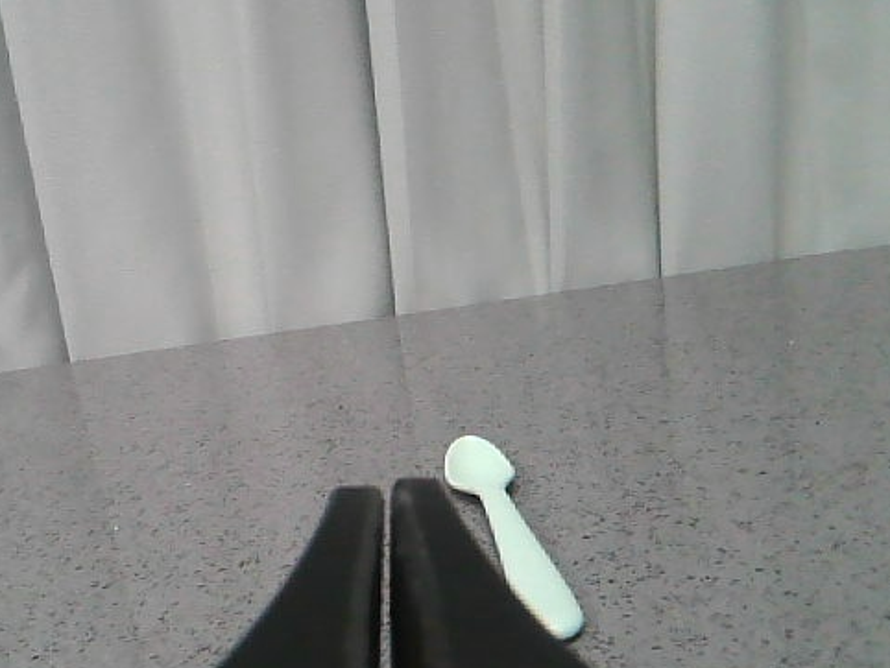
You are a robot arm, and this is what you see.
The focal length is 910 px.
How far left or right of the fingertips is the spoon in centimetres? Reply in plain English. Close to 5.2 cm right.
